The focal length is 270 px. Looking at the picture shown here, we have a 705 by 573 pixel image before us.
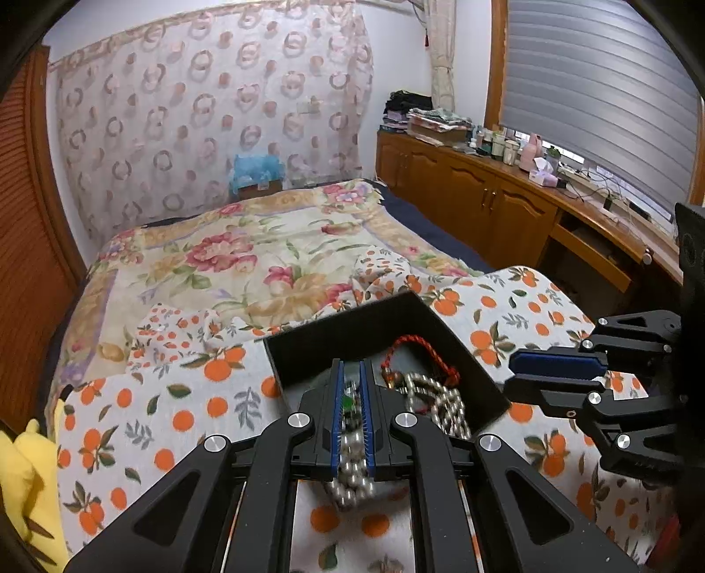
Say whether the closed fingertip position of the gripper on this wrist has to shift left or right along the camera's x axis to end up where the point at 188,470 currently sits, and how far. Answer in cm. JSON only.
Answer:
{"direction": "left", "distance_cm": 4.4}

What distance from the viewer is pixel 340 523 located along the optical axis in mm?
138

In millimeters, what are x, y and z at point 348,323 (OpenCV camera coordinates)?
(-3, 18, 210)

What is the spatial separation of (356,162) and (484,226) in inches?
44.85

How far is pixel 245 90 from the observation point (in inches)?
50.79

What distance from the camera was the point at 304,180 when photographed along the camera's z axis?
1.876 m

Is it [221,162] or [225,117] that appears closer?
[225,117]

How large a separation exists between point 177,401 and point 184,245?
37.67 inches

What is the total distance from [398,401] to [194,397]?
0.635ft

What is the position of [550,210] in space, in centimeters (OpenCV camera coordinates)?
(91.1, -41.3, 95.3)

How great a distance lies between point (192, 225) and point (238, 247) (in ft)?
1.181

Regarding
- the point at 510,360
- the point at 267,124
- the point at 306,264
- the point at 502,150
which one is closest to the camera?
the point at 510,360

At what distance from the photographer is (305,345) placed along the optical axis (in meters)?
0.201

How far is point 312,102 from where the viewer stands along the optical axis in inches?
60.24

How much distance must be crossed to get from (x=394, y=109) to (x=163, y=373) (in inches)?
86.01

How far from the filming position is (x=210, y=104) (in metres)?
1.240

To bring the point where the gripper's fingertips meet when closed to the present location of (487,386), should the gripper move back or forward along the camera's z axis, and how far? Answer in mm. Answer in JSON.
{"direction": "forward", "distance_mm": 36}

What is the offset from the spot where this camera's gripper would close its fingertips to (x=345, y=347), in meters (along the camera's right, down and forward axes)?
(-0.005, 0.005, 0.091)

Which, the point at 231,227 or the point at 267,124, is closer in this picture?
the point at 231,227

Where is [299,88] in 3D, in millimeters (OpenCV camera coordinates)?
(-359, -1452, 1427)

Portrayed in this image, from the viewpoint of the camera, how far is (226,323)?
601mm

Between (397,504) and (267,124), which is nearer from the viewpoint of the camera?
(397,504)

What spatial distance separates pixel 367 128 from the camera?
1.845 m

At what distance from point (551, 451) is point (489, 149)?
181.3 centimetres

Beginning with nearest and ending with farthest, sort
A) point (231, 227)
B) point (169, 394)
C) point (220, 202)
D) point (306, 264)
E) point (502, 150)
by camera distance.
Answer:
1. point (169, 394)
2. point (306, 264)
3. point (231, 227)
4. point (502, 150)
5. point (220, 202)

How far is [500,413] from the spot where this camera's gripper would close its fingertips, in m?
0.107

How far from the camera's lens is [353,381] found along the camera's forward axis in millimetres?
192
